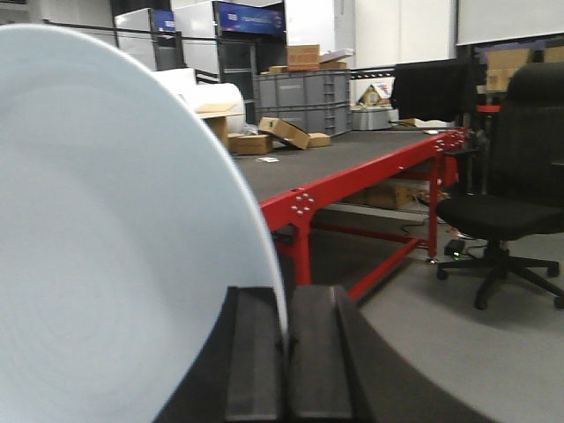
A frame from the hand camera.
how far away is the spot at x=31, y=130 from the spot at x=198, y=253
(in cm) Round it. About 7 centimeters apart.
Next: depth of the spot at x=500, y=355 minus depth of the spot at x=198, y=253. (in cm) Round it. Approximately 163 centimeters.
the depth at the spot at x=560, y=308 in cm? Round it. Somewhere near 202 centimeters.
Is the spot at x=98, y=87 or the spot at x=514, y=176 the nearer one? The spot at x=98, y=87, I think.
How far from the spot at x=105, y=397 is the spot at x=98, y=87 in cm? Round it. Roughly 11 centimeters in a straight line.
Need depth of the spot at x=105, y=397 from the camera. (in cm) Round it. It's about 16 centimeters away.
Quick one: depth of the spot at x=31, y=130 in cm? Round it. Its depth is about 15 centimeters.
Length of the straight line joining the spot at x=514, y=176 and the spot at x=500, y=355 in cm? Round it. Looks like 92 centimeters.
